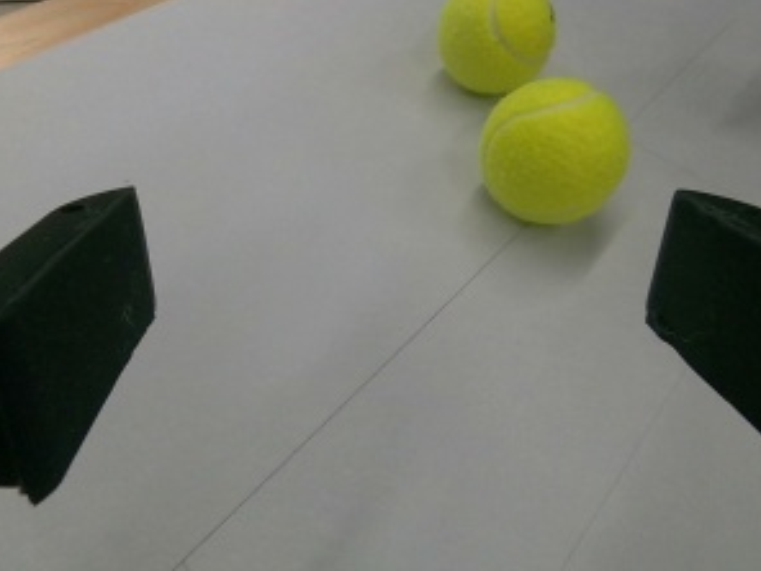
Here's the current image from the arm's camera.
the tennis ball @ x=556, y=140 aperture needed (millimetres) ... 62
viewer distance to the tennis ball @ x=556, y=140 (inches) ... 9.0
